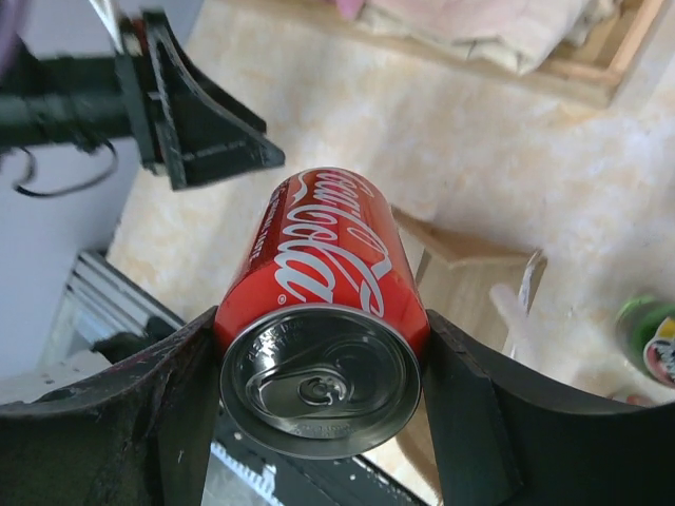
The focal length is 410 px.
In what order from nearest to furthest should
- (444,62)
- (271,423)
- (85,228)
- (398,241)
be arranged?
1. (271,423)
2. (398,241)
3. (444,62)
4. (85,228)

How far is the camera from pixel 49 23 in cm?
54.7

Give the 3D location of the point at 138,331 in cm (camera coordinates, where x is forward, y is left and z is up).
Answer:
(66.8, 32.3, -12.2)

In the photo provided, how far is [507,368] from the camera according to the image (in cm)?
9.0

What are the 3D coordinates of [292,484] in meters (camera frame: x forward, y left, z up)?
(0.535, 0.058, -0.297)

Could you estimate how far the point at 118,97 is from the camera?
0.867 feet

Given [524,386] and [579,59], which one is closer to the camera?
[524,386]

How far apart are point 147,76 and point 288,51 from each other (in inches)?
14.42

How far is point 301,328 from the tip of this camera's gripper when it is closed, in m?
0.049

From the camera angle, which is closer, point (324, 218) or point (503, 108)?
point (324, 218)

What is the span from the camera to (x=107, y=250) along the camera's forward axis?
0.747 metres

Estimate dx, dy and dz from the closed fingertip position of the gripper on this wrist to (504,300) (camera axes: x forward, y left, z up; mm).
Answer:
(118, -112, -9)

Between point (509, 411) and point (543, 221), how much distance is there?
0.413 meters

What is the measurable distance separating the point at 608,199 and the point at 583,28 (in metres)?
0.169

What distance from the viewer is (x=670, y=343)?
286 millimetres

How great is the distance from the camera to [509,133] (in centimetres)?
45.0

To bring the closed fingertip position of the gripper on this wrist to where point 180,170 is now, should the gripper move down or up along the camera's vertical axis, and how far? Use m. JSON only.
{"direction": "up", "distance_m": 0.078}

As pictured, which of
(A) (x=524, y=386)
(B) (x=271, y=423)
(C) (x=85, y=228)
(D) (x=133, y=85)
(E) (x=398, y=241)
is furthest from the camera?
(C) (x=85, y=228)

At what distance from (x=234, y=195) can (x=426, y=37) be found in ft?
1.084

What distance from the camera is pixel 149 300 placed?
26.03 inches

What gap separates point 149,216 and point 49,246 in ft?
0.606

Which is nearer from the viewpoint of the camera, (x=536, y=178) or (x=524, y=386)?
(x=524, y=386)

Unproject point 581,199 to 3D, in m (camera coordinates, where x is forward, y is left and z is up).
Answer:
(0.419, -0.250, 0.058)

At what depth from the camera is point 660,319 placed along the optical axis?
0.312m

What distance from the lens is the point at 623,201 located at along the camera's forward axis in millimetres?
404

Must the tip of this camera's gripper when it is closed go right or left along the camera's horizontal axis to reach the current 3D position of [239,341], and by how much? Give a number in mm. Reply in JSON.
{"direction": "left", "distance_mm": 20}

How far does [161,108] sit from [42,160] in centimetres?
49.6
